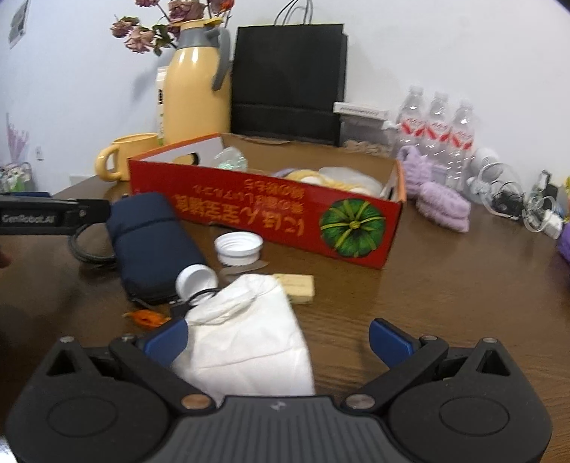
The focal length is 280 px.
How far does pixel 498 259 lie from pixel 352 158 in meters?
0.272

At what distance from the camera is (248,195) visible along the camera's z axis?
0.268 metres

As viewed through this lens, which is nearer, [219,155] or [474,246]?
[474,246]

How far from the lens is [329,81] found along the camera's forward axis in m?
0.505

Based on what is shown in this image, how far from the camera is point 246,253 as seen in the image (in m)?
0.235

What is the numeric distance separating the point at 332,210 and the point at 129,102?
0.919 m

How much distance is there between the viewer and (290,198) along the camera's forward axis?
0.254 m

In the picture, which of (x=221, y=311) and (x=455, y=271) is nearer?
(x=221, y=311)

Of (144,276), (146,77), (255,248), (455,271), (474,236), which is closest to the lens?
(144,276)

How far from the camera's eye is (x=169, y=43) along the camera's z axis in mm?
534

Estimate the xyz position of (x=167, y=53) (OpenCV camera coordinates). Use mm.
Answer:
(-359, -566, 685)

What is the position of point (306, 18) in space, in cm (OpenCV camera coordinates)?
(5.5, -53.6, 54.6)

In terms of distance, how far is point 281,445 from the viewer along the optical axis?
4.0 centimetres

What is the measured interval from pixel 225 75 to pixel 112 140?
71.9 cm

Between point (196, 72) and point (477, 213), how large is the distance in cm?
59.4

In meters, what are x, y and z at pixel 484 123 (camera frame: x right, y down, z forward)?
(0.481, -0.274, 0.513)

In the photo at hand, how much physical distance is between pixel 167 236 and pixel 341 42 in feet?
1.636

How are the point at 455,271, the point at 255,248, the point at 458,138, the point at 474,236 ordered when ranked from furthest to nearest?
1. the point at 458,138
2. the point at 474,236
3. the point at 455,271
4. the point at 255,248

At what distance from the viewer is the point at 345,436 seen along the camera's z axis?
4.2 centimetres

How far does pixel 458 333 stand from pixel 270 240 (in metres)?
0.199

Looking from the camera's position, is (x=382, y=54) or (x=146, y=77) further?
(x=146, y=77)

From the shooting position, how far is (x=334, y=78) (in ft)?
1.632

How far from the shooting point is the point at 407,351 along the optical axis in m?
0.091
